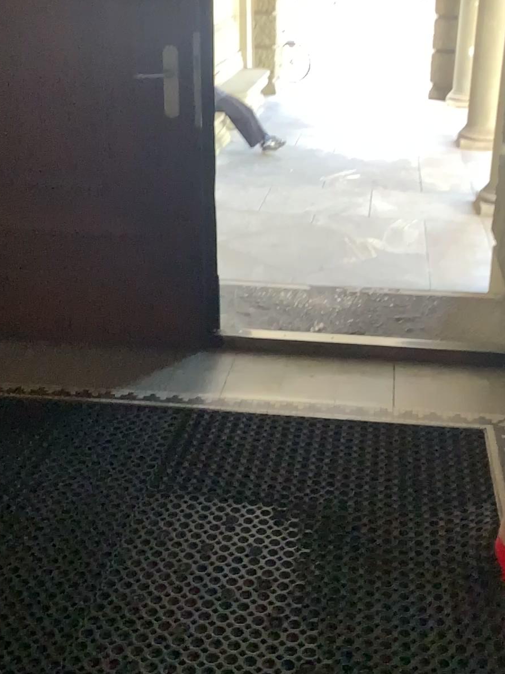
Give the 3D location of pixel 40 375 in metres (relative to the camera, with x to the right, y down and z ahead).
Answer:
(-0.76, 0.14, 3.28)

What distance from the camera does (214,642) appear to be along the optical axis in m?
2.06

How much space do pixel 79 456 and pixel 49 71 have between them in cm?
136

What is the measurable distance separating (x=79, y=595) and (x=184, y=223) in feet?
4.91

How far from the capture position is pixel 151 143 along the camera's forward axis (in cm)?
321

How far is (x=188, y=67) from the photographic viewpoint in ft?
10.0

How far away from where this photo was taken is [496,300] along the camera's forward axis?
380 centimetres

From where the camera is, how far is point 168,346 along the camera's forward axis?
3464 millimetres

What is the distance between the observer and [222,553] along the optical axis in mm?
2353

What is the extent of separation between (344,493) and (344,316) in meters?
1.19

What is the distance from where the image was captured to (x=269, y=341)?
3502mm

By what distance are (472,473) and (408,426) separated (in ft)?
1.02

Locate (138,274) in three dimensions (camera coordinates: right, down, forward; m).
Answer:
(-0.43, -0.24, 3.41)

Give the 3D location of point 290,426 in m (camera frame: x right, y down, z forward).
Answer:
(0.12, 0.29, 2.92)

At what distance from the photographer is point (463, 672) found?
194cm

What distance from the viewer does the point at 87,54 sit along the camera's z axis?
3120 mm
